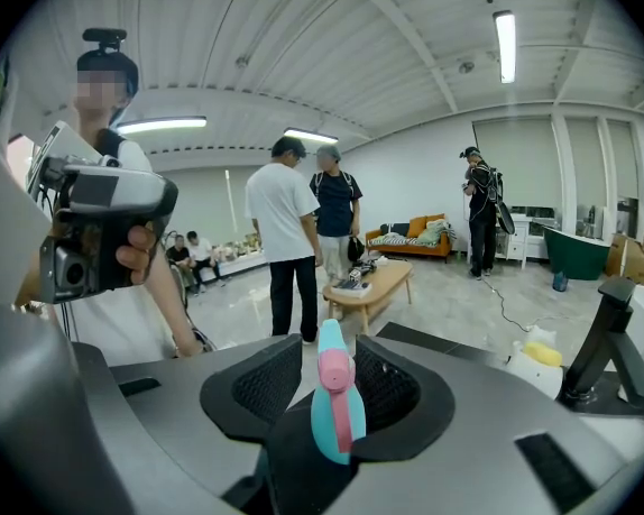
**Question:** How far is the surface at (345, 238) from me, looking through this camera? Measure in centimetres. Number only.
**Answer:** 145.6

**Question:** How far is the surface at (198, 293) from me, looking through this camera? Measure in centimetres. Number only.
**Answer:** 264.3

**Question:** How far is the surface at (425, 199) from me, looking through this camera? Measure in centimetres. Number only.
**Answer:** 291.4

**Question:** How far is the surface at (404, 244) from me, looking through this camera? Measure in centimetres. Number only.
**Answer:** 289.1

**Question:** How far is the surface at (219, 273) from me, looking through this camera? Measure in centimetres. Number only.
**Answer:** 303.0

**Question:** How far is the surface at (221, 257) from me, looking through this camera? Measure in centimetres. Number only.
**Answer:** 331.0

